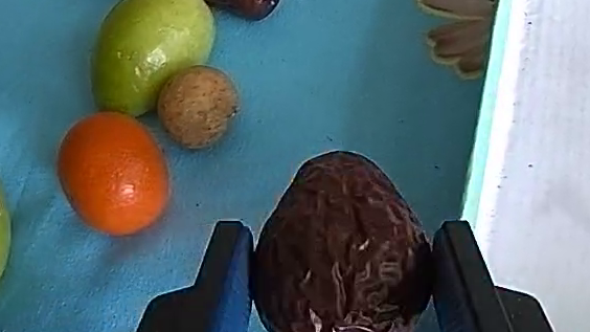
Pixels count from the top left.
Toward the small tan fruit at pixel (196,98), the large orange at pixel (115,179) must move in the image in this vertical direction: up.
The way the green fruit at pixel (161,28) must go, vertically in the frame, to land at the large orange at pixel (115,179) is down.
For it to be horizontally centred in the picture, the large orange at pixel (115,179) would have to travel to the right.
